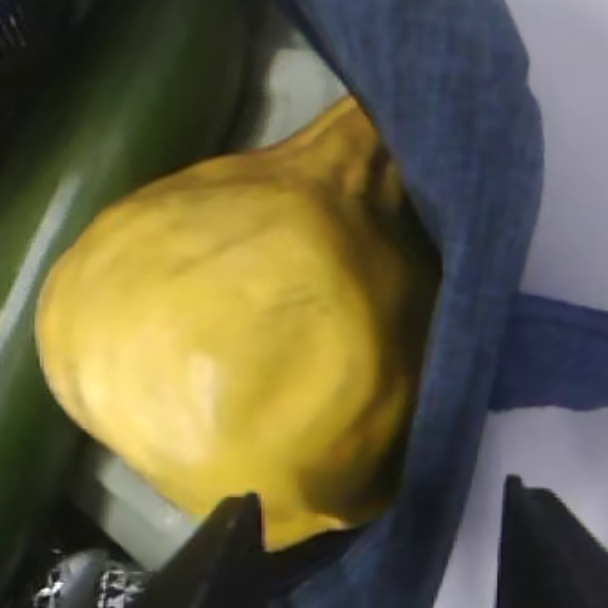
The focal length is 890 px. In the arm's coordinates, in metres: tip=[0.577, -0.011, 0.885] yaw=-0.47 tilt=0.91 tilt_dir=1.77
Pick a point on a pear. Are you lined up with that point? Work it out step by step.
Pear: pixel (231, 351)
Going straight down, the gripper lands at: (419, 552)
Offset right in the picture ≈ -0.017 m
Offset up in the picture ≈ 0.029 m
Picture right, in the arm's axes = (cos(yaw), sin(yaw)) = (cos(-0.47), sin(-0.47)) = (0.892, -0.453)
Picture up, in the arm's axes = (-sin(yaw), cos(yaw)) = (0.453, 0.892)
Move = offset right × picture right + offset up × picture up = -0.017 × (0.892, -0.453) + 0.029 × (0.453, 0.892) = (-0.002, 0.034) m
Target = tip + move = (0.577, -0.011) + (-0.002, 0.034) = (0.575, 0.023) m
Distance to move = √((-0.002)² + 0.034²) = 0.034 m
Lined up (within 0.02 m)? 0.034 ≥ 0.02, so no
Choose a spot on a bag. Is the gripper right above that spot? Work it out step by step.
Bag: pixel (467, 235)
Going straight down, the gripper lands at: (419, 552)
Offset right in the picture ≈ 0.016 m
Offset up in the picture ≈ 0.042 m
Picture right, in the arm's axes = (cos(yaw), sin(yaw)) = (cos(-0.47), sin(-0.47)) = (0.892, -0.453)
Picture up, in the arm's axes = (-sin(yaw), cos(yaw)) = (0.453, 0.892)
Move = offset right × picture right + offset up × picture up = 0.016 × (0.892, -0.453) + 0.042 × (0.453, 0.892) = (0.033, 0.030) m
Target = tip + move = (0.577, -0.011) + (0.033, 0.030) = (0.610, 0.019) m
Distance to move = √(0.033² + 0.030²) = 0.045 m
Lined up (within 0.02 m)? 0.045 ≥ 0.02, so no
